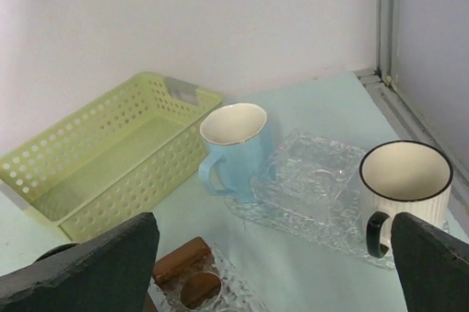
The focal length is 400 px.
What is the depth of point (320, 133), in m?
0.617
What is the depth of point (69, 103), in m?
0.712
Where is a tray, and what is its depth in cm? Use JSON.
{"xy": [93, 171], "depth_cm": 63.6}
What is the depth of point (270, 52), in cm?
71.8
